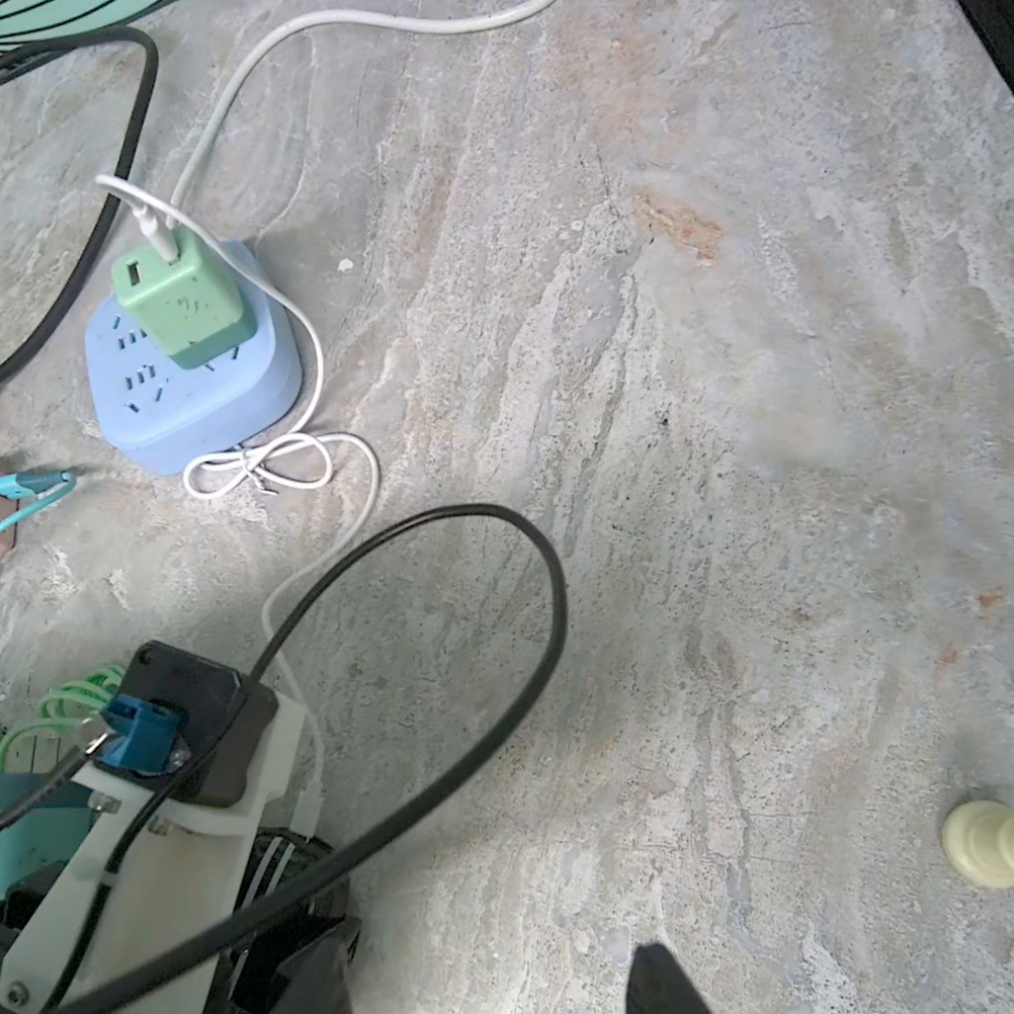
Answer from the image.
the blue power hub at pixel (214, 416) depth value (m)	0.33
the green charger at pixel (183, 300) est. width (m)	0.05
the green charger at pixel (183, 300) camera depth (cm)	30
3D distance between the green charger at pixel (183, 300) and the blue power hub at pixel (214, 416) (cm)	5
